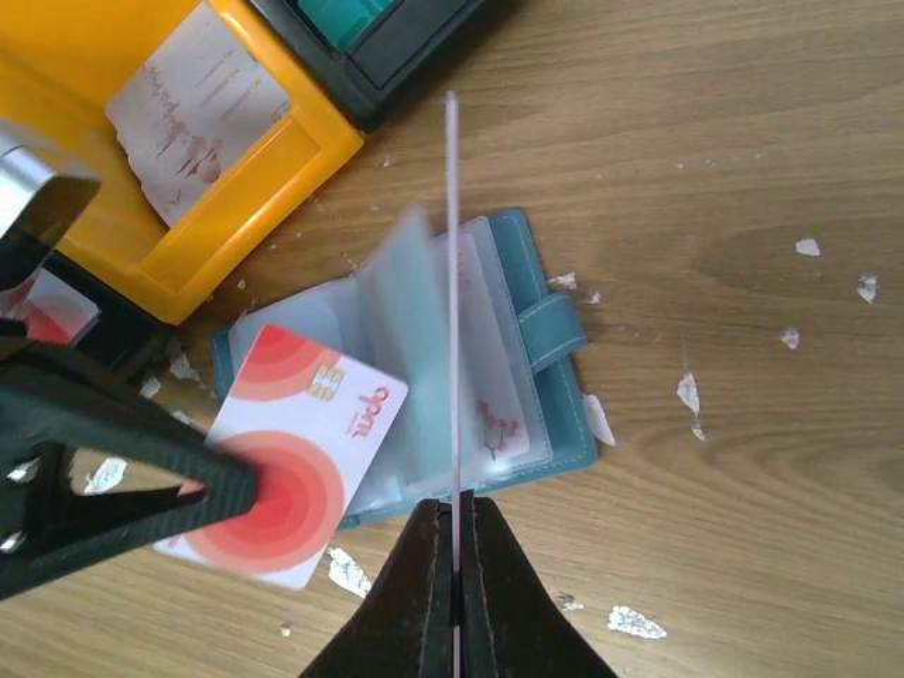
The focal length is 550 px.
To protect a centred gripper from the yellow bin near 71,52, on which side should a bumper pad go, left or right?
left
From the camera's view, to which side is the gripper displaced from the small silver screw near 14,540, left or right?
right
